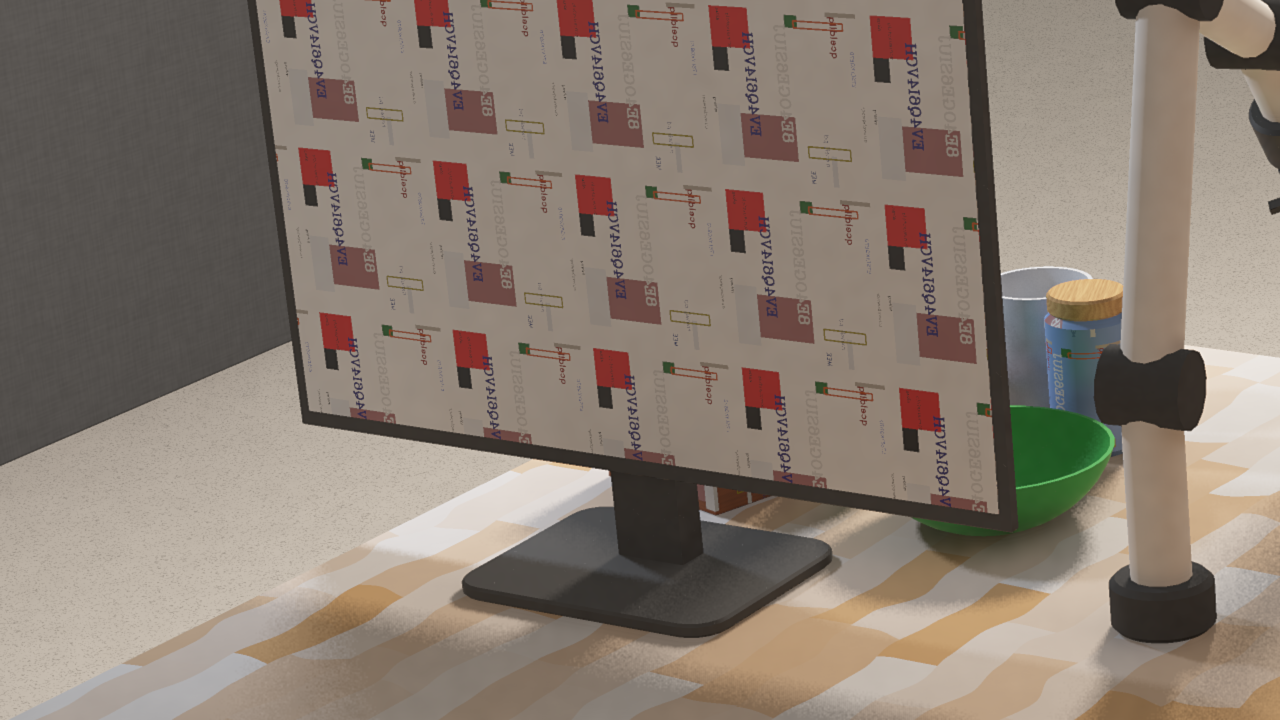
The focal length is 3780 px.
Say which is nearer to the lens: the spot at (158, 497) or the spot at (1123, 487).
The spot at (1123, 487)

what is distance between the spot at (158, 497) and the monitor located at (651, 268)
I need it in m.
2.8 m

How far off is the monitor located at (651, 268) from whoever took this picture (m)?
2.5 m

